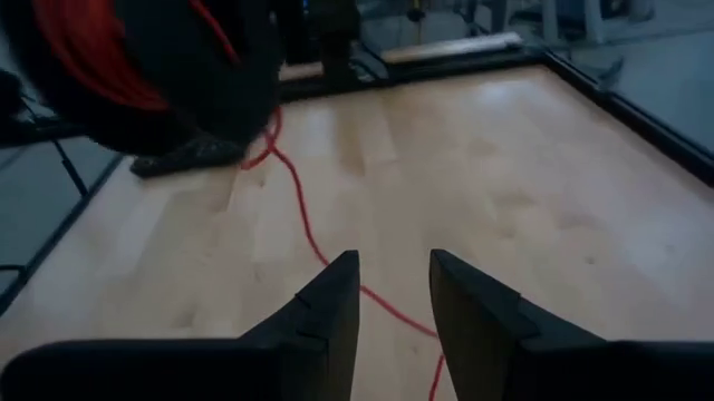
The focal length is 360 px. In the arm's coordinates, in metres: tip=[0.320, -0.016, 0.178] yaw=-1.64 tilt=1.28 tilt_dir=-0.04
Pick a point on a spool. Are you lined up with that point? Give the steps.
Spool: pixel (123, 61)
Going straight down, the gripper lands: below the picture
Offset right in the picture: about -0.072 m
Offset up in the picture: about 0.030 m
Picture right, in the arm's axes = (cos(yaw), sin(yaw)) = (cos(-1.64), sin(-1.64)) = (-0.069, -0.998)
Picture up, in the arm's axes = (-sin(yaw), cos(yaw)) = (0.998, -0.069)
Move = offset right * picture right + offset up * picture up = -0.072 * (-0.069, -0.998) + 0.030 * (0.998, -0.069) = (0.035, 0.070) m
New position = tip + move = (0.320, -0.016) + (0.035, 0.070) = (0.355, 0.054) m
Distance to move = sqrt(0.035^2 + 0.070^2) = 0.078 m
Lined up (within 0.02 m)? 0.078 >= 0.02, so no
